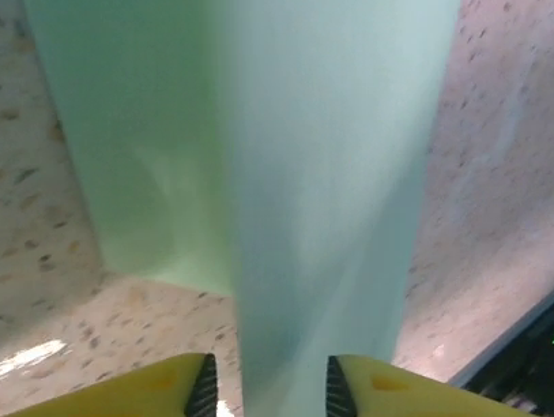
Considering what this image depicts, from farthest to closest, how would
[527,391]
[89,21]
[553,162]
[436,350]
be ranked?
[527,391] > [436,350] > [553,162] > [89,21]

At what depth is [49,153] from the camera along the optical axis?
82 millimetres

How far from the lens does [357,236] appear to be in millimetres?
155

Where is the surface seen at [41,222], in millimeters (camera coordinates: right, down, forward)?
(-39, 2, 87)

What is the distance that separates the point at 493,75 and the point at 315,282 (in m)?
0.090

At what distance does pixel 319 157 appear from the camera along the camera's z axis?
123 mm

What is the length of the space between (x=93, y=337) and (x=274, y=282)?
1.80 inches

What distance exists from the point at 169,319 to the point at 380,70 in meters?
0.076

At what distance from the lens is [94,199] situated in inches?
3.60

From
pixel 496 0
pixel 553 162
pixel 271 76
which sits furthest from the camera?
pixel 553 162

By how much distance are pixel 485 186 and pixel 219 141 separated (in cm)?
14.8

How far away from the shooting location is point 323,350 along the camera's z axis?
0.561 ft

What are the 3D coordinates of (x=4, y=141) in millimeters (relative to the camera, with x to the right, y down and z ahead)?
(-40, -10, 76)

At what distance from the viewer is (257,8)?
9.0cm

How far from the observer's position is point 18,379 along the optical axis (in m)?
0.100

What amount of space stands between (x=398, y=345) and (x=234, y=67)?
0.176m

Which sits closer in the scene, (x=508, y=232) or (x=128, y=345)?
(x=128, y=345)

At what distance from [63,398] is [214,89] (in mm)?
54

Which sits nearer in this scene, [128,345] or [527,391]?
[128,345]

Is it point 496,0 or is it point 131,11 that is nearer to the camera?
point 131,11

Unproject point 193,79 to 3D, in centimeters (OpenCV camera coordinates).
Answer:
(-1.4, -2.2, 8.7)

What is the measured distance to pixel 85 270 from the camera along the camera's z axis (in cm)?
9.8

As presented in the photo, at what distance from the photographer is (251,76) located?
96 mm
